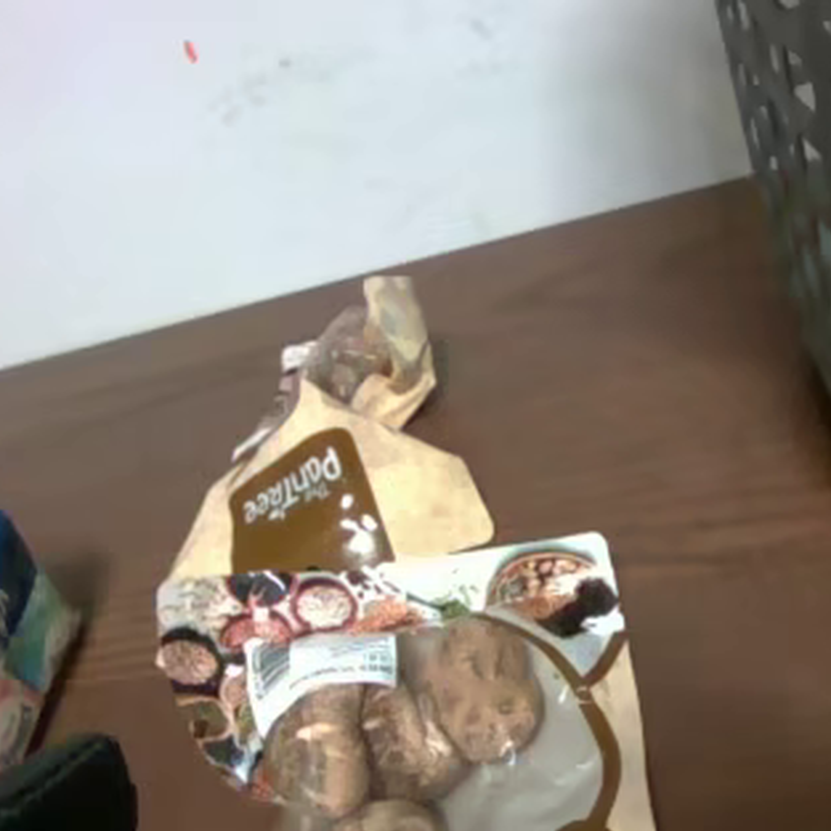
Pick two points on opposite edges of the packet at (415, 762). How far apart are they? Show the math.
Physical span ≈ 12.7 cm
Edge pixels: (227, 780), (639, 742)
Apparent span = √((639 - 227)² + (780 - 742)²) = 414 px
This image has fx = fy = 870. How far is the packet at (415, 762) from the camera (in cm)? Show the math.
Distance = focal length × physical span / apparent span = 870 × 12.7 / 414 = 26.7 cm
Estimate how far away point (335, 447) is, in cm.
36.9
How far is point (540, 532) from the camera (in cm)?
36.8
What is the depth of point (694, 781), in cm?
26.2
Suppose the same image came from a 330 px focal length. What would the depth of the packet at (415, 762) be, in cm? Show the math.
Distance = focal length × physical span / apparent span = 330 × 12.7 / 414 = 10.1 cm
